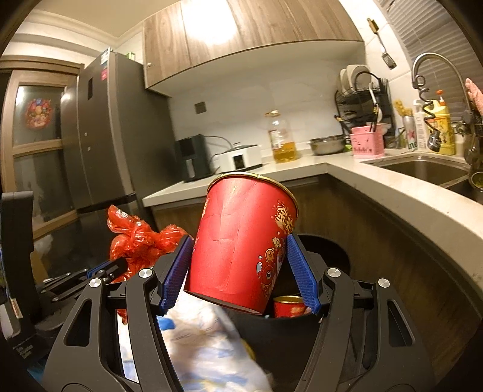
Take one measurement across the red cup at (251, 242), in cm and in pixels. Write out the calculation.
Real size: about 5.8 cm
Endpoints: (198, 227), (285, 253)
Size in the image = sqrt((285 - 198)^2 + (253 - 227)^2) = 91 px
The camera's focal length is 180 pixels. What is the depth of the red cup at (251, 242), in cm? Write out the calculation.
Depth = focal length * real size / size in the image = 180 * 5.8 / 91 = 11.5 cm
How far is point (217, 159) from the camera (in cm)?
118.8
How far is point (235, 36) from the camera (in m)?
0.835
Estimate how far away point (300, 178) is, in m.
0.797
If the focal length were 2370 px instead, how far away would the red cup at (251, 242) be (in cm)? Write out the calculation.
Depth = focal length * real size / size in the image = 2370 * 5.8 / 91 = 151.1 cm
